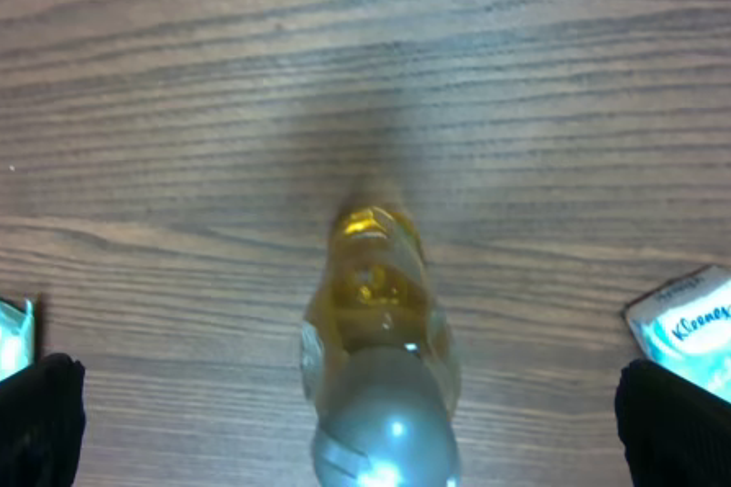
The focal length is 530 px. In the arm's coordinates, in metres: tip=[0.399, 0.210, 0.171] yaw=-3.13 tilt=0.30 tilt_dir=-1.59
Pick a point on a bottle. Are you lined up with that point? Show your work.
Bottle: pixel (380, 363)
Going straight down, the gripper lands at: (360, 215)
Gap right in the image ≈ 0.005 m
Gap up in the image ≈ -0.008 m
Image right, in the arm's axes = (cos(yaw), sin(yaw)) = (cos(-3.13), sin(-3.13)) = (-1.000, -0.012)
Image up, in the arm's axes = (-sin(yaw), cos(yaw)) = (0.012, -1.000)
Move = gap right * image right + gap up * image up = 0.005 * (-1.000, -0.012) + (-0.008) * (0.012, -1.000) = (-0.005, 0.008) m
Target = tip + move = (0.399, 0.210) + (-0.005, 0.008) = (0.394, 0.218) m
Length of the move = sqrt((-0.005)^2 + 0.008^2) = 0.009 m
Lined up (within 0.02 m)? 0.009 < 0.02, so yes
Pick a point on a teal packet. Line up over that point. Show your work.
Teal packet: pixel (697, 322)
Going straight down, the gripper lands at: (360, 215)
Gap right in the image ≈ 0.156 m
Gap up in the image ≈ -0.045 m
Image right, in the arm's axes = (cos(yaw), sin(yaw)) = (cos(-3.13), sin(-3.13)) = (-1.000, -0.012)
Image up, in the arm's axes = (-sin(yaw), cos(yaw)) = (0.012, -1.000)
Move = gap right * image right + gap up * image up = 0.156 * (-1.000, -0.012) + (-0.045) * (0.012, -1.000) = (-0.157, 0.043) m
Target = tip + move = (0.399, 0.210) + (-0.157, 0.043) = (0.242, 0.253) m
Length of the move = sqrt((-0.157)^2 + 0.043^2) = 0.163 m
Lined up already (within 0.02 m)? 0.163 >= 0.02, so no
